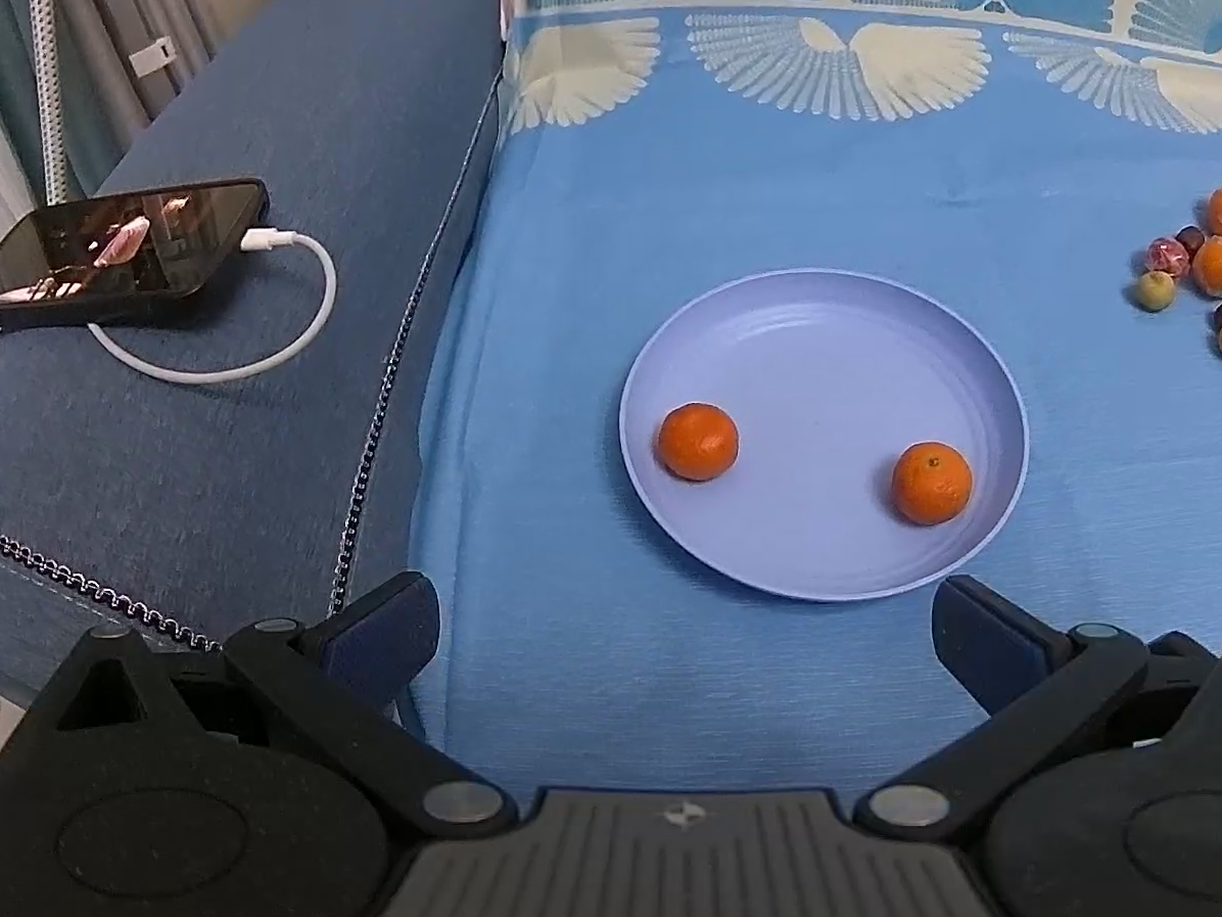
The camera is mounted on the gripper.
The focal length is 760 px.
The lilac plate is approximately 199 mm in width.
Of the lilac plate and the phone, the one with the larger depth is the lilac plate.
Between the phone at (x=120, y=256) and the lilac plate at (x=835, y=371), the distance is 353 mm.
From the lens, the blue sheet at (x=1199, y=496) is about 337 mm away.
